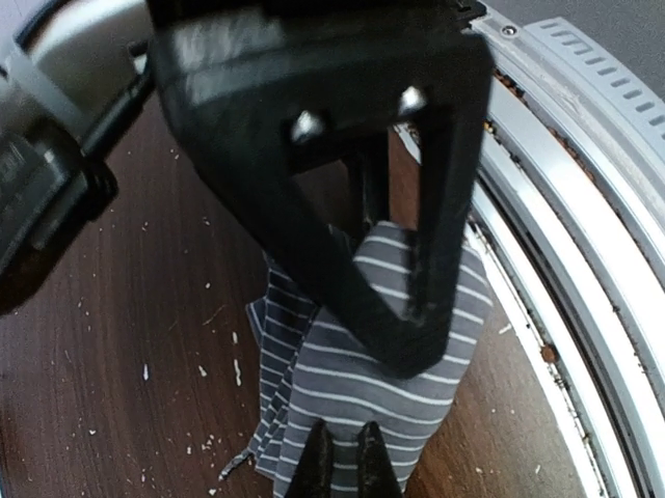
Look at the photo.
**If I'm looking through this camera, how far away is the spot at pixel (587, 172)?**
Estimated at 14 centimetres.

**If I'm looking through this camera, how far away is the spot at pixel (462, 68)?**
Estimated at 6 centimetres.

**If I'm looking through this camera, how far away is the spot at pixel (42, 335)?**
Estimated at 22 centimetres.

**If I'm looking through this camera, how far away is the spot at pixel (553, 273)?**
Estimated at 14 centimetres.

